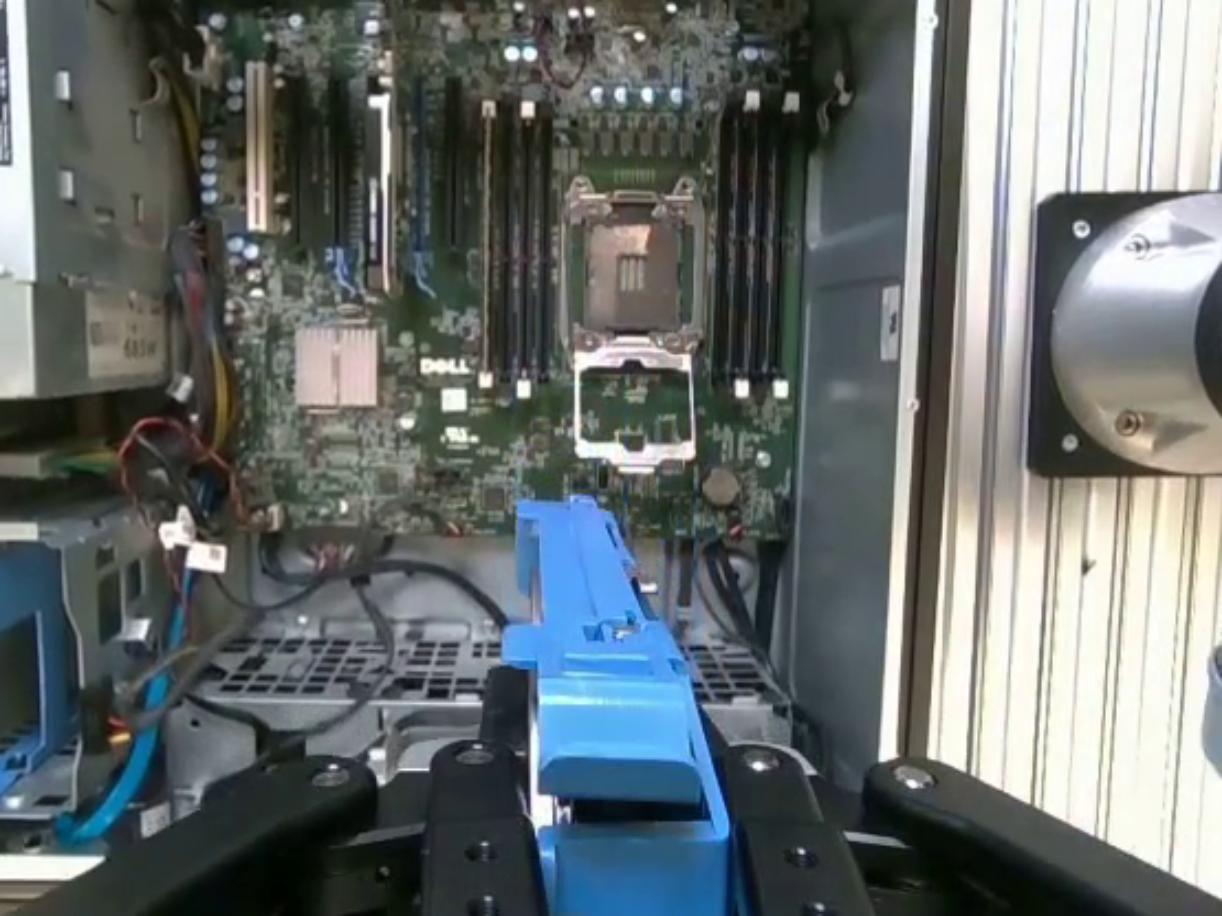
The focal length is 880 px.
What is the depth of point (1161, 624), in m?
0.524
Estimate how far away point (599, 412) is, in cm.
48.0
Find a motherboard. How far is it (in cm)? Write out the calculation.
Position in the image: (505, 208)
Opposite edges: (227, 251), (800, 251)
Span in pixels = 800 − 227 = 573 px
Physical span ≈ 30.9 cm
Distance from the camera = focal length × physical span ÷ span in pixels = 880 × 30.9 ÷ 573 = 47.5 cm
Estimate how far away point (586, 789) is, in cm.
10.3
